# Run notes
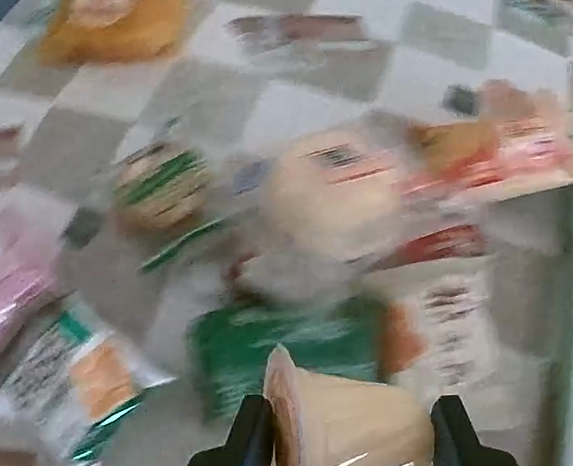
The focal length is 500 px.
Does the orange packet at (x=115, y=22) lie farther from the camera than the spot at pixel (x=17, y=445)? Yes.
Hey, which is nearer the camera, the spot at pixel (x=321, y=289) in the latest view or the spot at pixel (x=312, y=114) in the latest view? Looking at the spot at pixel (x=321, y=289) in the latest view and the spot at pixel (x=312, y=114) in the latest view, the camera sits closer to the spot at pixel (x=321, y=289) in the latest view.
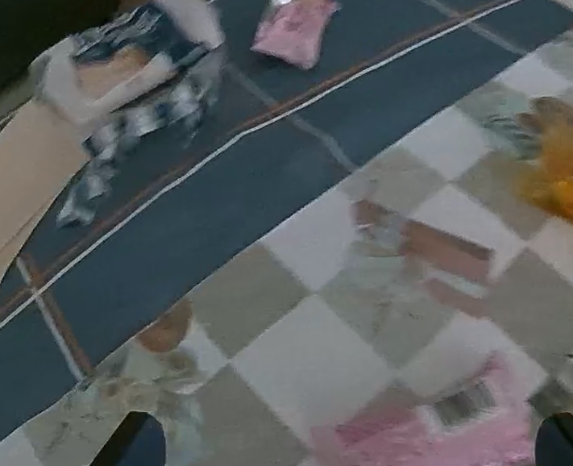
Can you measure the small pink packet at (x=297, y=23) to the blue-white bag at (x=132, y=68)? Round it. The distance separating the small pink packet at (x=297, y=23) and the blue-white bag at (x=132, y=68) is roughly 14 cm.
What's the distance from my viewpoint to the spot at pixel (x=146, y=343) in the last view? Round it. The depth at the spot at pixel (x=146, y=343) in the last view is 27 cm.
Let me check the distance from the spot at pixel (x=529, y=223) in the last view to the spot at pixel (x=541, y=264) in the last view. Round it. The 3D distance between the spot at pixel (x=529, y=223) in the last view and the spot at pixel (x=541, y=264) in the last view comes to 3 cm.
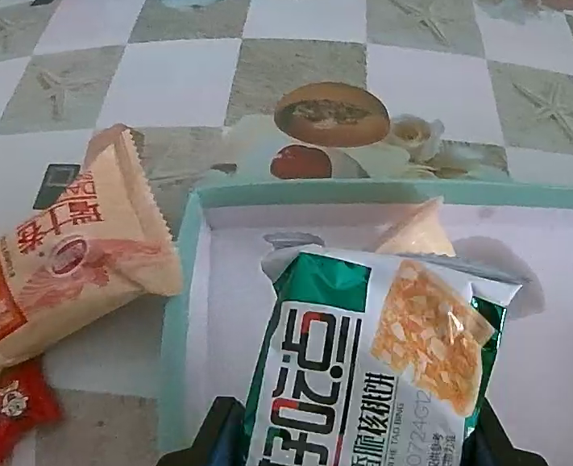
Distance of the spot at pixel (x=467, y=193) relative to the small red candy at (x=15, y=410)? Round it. The Euclidean distance from the small red candy at (x=15, y=410) to the spot at pixel (x=467, y=193) measures 19 cm.
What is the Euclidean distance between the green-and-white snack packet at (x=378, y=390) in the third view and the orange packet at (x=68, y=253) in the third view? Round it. Going straight from the green-and-white snack packet at (x=378, y=390) in the third view to the orange packet at (x=68, y=253) in the third view covers 11 cm.
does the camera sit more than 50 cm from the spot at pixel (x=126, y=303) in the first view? No.
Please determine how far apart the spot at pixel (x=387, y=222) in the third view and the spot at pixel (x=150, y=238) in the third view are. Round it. The actual distance between the spot at pixel (x=387, y=222) in the third view and the spot at pixel (x=150, y=238) in the third view is close to 9 cm.
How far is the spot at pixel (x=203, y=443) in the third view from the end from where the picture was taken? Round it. The distance between the camera and the spot at pixel (x=203, y=443) in the third view from the end comes out to 21 cm.
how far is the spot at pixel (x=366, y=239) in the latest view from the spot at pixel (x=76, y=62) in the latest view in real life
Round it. The real-world distance between the spot at pixel (x=76, y=62) in the latest view and the spot at pixel (x=366, y=239) in the latest view is approximately 19 cm.
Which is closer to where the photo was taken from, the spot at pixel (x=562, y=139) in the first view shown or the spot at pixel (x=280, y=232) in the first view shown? Between the spot at pixel (x=280, y=232) in the first view shown and the spot at pixel (x=562, y=139) in the first view shown, the nearer to the camera turns out to be the spot at pixel (x=280, y=232) in the first view shown.
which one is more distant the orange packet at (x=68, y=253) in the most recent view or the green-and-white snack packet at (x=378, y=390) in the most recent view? In terms of distance to the camera, between the orange packet at (x=68, y=253) in the most recent view and the green-and-white snack packet at (x=378, y=390) in the most recent view the larger belongs to the orange packet.
